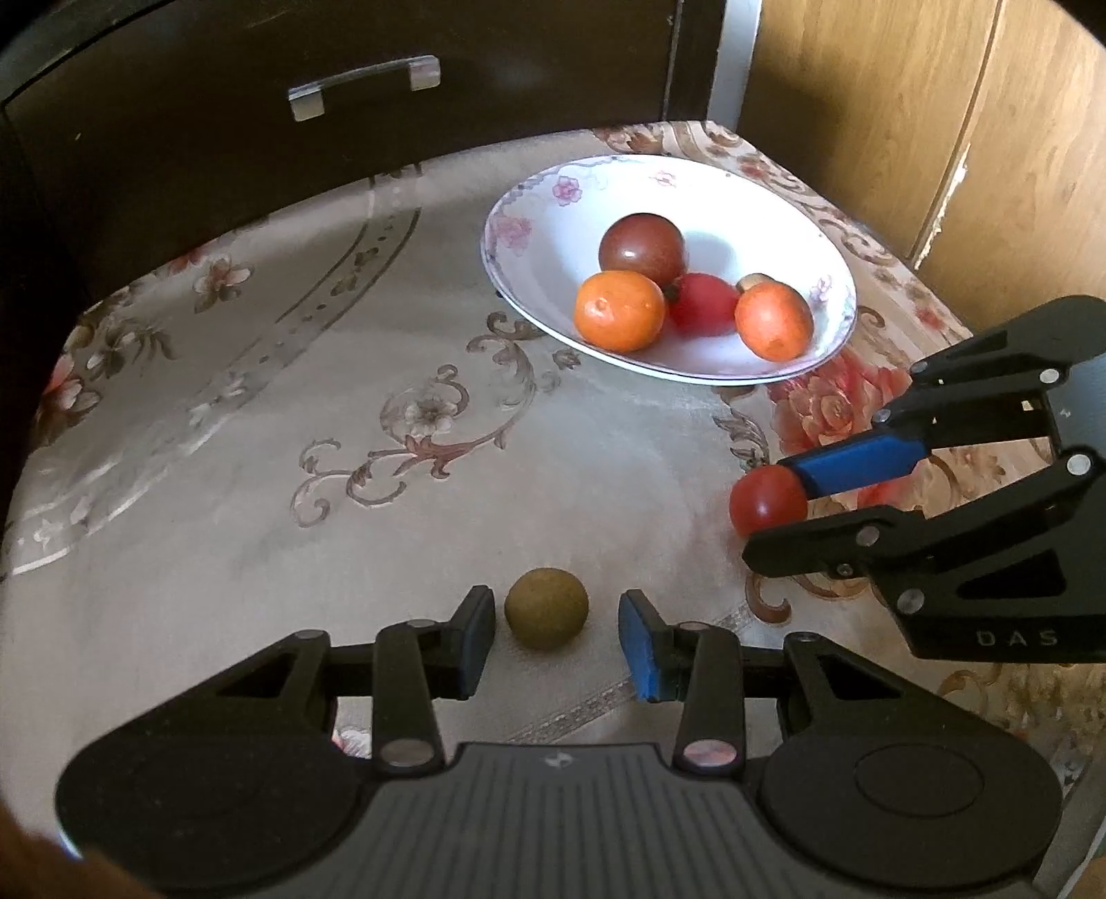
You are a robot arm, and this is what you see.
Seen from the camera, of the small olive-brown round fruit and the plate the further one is the plate.
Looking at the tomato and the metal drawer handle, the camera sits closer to the tomato.
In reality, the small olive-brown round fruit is 26 millimeters wide.
